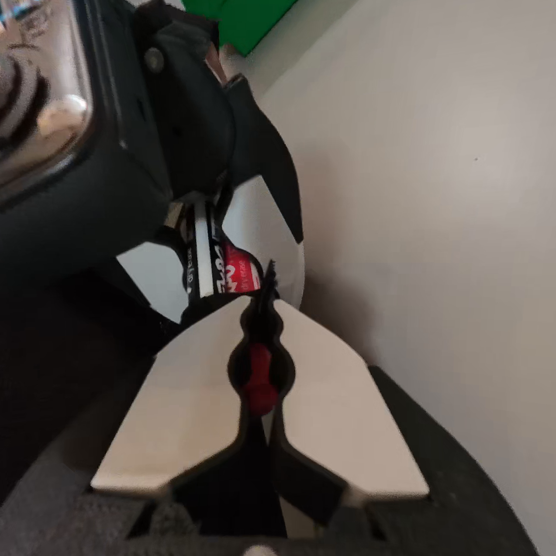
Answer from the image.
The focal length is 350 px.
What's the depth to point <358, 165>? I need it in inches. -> Maybe 9.6 in.
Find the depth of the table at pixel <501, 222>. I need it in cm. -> Maybe 17.1 cm.
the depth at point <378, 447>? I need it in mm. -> Around 70 mm.
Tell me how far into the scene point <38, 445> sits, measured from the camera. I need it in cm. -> Maybe 19.9 cm.
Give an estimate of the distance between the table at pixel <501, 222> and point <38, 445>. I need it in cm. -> approx 28.2 cm
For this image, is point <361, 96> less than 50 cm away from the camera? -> Yes.
